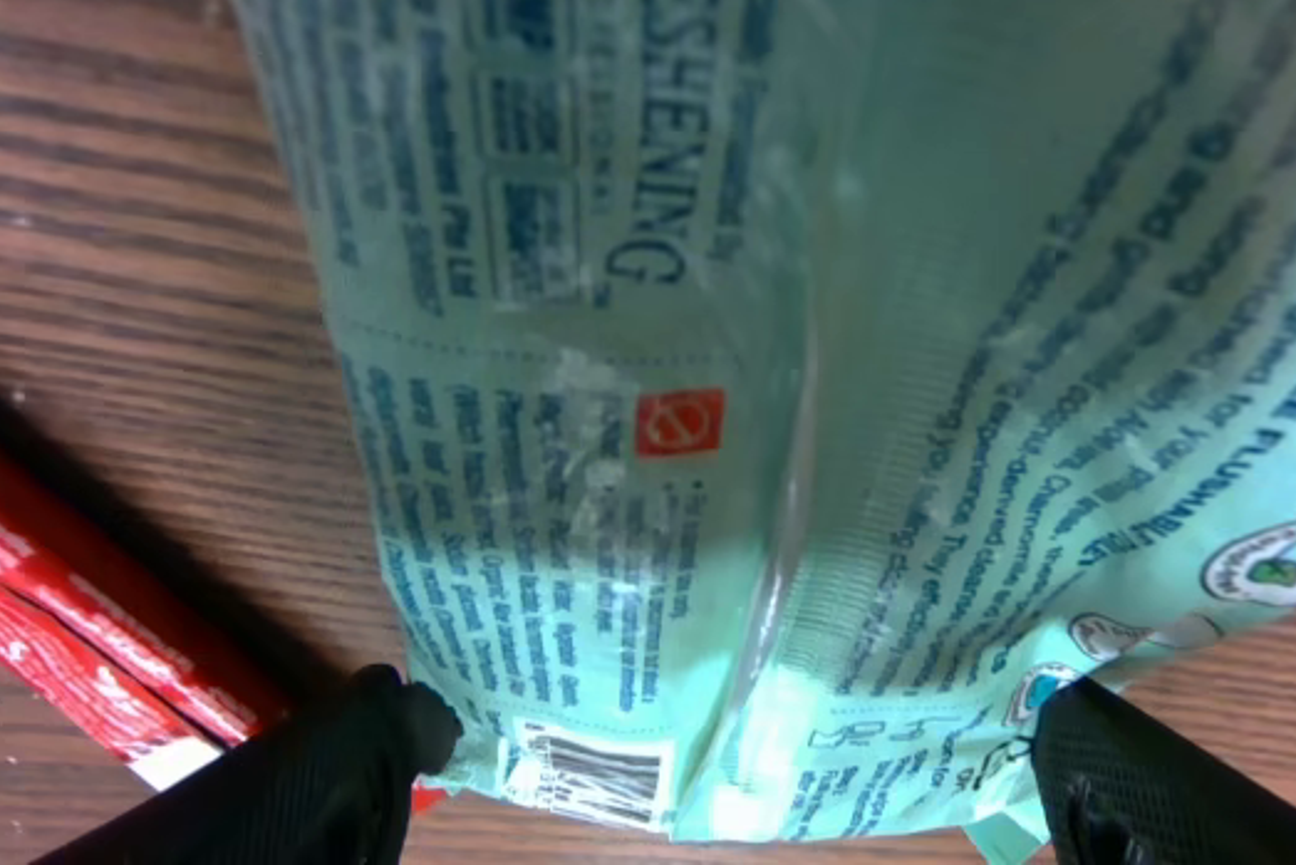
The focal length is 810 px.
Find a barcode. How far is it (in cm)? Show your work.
Position in the image: (603, 777)
Endpoints: (541, 770), (668, 788)
Size in the image = √((668 - 541)² + (788 - 770)²) = 128 px
True size ≈ 1.5 cm
Depth = focal length × true size / size in the image = 810 × 1.5 / 128 = 9.5 cm
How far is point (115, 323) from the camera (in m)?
0.076
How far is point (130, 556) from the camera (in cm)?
9.2
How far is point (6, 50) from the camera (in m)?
0.062
